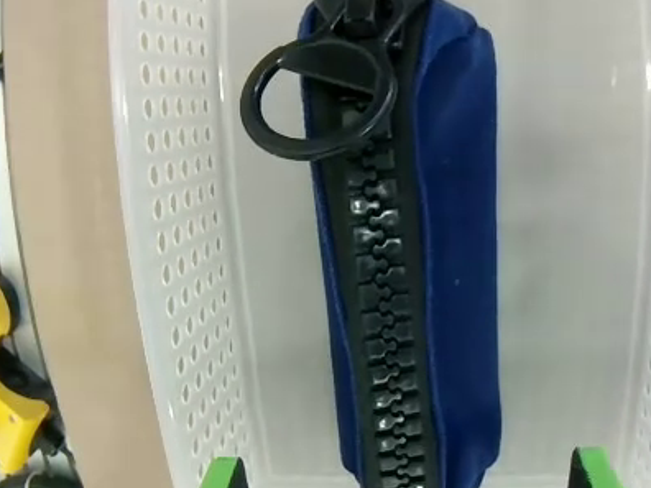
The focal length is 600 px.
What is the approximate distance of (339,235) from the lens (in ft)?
0.539

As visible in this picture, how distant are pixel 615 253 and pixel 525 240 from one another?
42 millimetres

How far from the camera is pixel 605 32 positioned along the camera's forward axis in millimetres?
224

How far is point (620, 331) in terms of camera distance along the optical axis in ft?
0.818

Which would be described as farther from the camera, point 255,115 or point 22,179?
point 22,179

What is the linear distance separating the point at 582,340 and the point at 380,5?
178 millimetres

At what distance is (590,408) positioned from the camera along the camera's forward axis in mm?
259

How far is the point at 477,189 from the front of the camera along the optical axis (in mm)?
224

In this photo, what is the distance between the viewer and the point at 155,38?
0.203 metres

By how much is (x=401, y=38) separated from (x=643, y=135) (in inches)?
5.37

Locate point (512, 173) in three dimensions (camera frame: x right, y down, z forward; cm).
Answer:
(7.8, -3.1, 24.4)

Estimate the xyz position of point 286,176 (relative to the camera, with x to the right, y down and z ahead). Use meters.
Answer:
(-0.017, -0.030, 0.262)

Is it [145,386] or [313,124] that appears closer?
[313,124]

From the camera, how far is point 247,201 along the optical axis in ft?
0.877

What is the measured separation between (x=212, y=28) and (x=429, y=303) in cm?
15.9

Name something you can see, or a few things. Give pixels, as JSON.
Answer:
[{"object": "basketed pouch", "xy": [433, 219]}]

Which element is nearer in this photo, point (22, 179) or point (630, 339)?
point (630, 339)

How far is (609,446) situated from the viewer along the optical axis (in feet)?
0.856
